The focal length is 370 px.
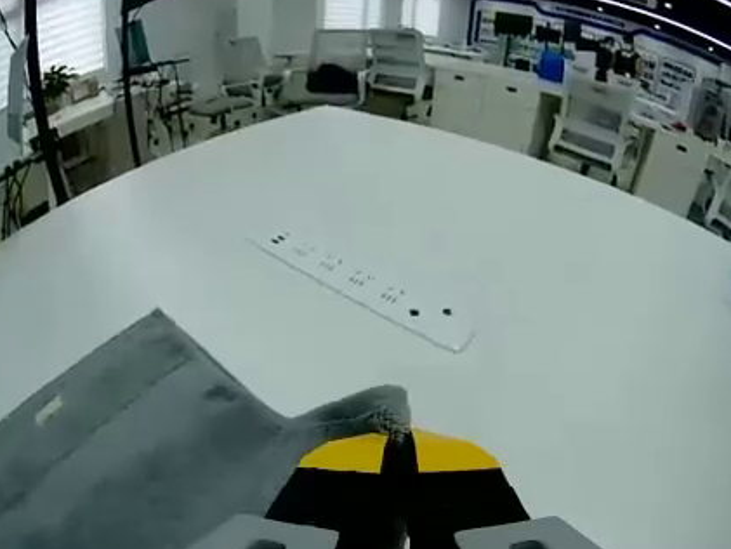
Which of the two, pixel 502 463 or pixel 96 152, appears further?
pixel 96 152

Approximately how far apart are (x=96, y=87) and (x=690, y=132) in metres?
4.348

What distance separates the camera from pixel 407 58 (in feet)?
8.131

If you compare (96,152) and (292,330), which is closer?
(292,330)

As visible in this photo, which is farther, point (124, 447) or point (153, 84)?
point (153, 84)

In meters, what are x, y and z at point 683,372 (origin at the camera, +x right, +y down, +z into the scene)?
(0.347, 0.112, 0.280)

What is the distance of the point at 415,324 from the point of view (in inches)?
13.87

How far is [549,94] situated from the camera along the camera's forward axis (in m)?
2.117

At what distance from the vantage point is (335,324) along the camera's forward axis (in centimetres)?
35.1

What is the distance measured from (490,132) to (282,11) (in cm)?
294.2

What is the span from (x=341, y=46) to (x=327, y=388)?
2.936 m

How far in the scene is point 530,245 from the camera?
0.466 m

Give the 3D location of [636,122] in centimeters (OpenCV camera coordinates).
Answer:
(174.4, -99.1, 175.1)

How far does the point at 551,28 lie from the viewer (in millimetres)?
4333

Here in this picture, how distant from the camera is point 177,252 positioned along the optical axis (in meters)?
0.437

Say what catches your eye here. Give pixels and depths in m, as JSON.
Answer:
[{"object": "towel", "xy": [110, 471], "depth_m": 0.209}, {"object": "table", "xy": [561, 297], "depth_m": 0.382}, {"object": "white power strip", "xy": [362, 285], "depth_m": 0.396}]

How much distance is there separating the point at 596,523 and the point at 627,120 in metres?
2.489

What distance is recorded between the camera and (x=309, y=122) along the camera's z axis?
0.917 m
